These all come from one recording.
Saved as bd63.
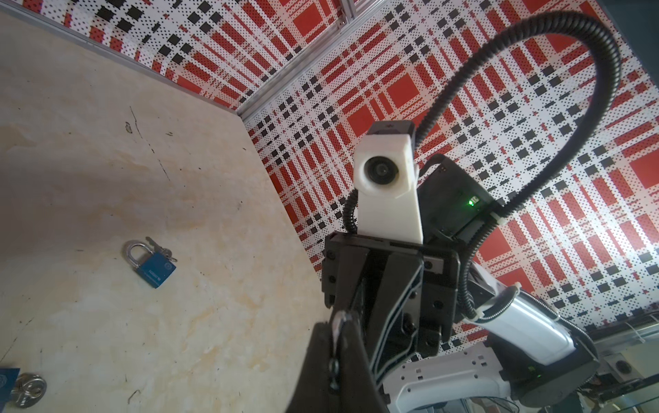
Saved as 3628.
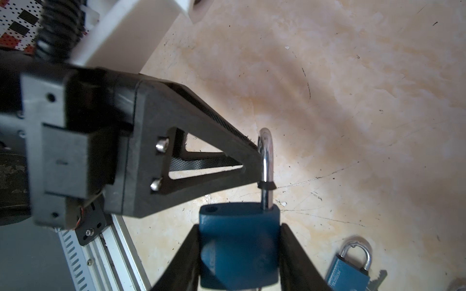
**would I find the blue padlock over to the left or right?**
right

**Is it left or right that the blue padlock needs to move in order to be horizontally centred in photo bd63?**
right

